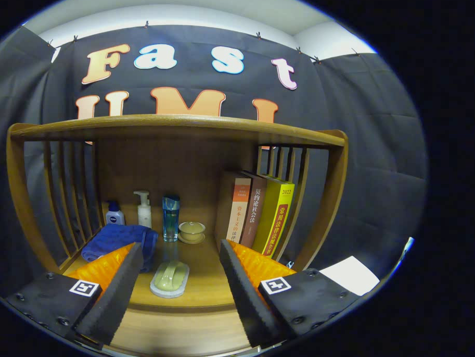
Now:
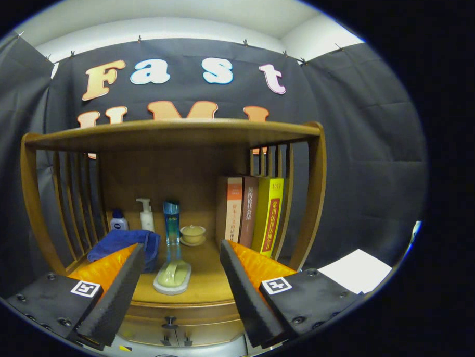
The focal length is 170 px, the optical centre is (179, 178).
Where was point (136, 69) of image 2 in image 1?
[140, 53]
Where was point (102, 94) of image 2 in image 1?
[103, 78]
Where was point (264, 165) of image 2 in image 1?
[273, 165]
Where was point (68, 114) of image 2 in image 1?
[66, 98]
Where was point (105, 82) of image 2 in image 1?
[107, 65]
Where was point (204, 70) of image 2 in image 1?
[214, 58]
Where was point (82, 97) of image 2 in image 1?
[82, 81]
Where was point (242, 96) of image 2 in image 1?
[252, 87]
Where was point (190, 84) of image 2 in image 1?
[198, 71]
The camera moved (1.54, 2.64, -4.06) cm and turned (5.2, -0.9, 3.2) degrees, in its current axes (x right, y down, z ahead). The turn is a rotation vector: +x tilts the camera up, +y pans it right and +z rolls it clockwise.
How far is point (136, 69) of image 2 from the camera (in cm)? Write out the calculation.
Match in image 1: (140, 53)
Lens distortion: too large to triangulate
Depth ≈ 73.2 cm
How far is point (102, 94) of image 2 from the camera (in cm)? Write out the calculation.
Match in image 1: (103, 78)
Lens distortion: too large to triangulate
Depth ≈ 74.6 cm
